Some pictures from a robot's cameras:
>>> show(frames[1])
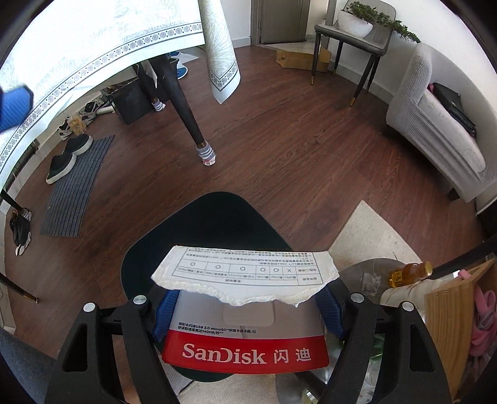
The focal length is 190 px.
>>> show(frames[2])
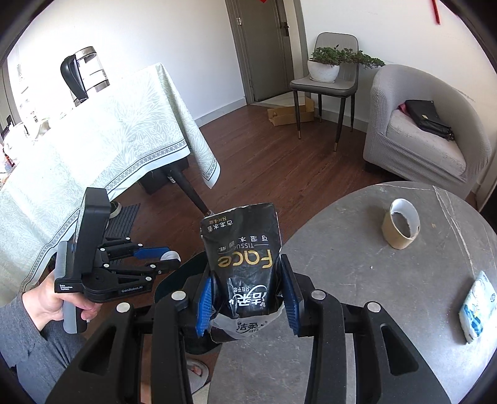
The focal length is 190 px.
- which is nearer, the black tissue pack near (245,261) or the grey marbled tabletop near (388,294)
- I'd say the black tissue pack.
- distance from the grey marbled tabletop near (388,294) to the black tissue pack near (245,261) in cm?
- That's roughly 14.4 cm.
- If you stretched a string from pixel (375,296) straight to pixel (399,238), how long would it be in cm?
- Straight line: 6.3 cm.
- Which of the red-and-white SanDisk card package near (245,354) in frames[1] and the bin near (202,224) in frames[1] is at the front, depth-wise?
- The red-and-white SanDisk card package, it seems.
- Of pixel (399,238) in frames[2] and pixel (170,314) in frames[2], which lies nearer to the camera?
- Pixel (170,314) in frames[2].
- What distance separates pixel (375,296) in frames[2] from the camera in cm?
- Pixel (375,296) in frames[2] sits about 13.1 cm away.
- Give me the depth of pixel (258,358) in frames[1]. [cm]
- The depth is 6.3 cm.
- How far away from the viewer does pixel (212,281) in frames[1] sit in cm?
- 7.1 cm or so.
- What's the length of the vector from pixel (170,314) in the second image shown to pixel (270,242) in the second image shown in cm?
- Roughly 6.5 cm.
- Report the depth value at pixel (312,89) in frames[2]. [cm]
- 96.3 cm.
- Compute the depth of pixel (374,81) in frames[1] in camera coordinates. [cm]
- I'd say 95.8 cm.
